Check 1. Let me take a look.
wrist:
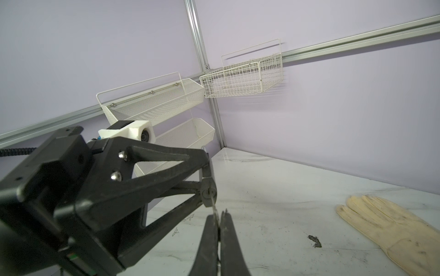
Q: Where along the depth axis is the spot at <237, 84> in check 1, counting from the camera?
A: 67.6 centimeters
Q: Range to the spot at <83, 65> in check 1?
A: 46.3 centimeters
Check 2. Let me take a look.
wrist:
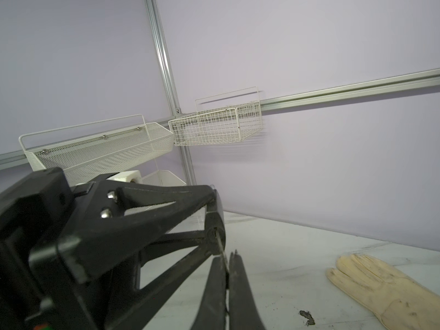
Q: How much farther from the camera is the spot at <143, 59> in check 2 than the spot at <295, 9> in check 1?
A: 23.3 centimeters
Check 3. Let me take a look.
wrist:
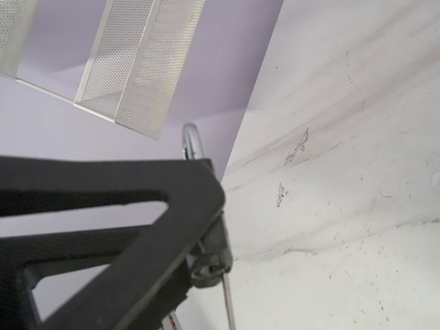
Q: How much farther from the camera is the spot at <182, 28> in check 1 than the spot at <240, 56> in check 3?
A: 11.9 centimeters
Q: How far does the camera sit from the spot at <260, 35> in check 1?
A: 55.0 centimeters
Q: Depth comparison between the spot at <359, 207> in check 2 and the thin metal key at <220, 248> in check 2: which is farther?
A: the spot at <359, 207> in check 2
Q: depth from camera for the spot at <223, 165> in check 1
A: 75.3 centimeters
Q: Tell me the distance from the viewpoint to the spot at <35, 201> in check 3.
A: 7.8 centimeters
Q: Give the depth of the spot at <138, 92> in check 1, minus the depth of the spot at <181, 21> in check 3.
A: 18.0 centimeters
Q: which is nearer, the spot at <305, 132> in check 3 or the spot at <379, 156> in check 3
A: the spot at <379, 156> in check 3
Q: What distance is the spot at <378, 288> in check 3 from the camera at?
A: 22.5 centimeters
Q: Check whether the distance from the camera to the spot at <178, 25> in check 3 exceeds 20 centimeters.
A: yes
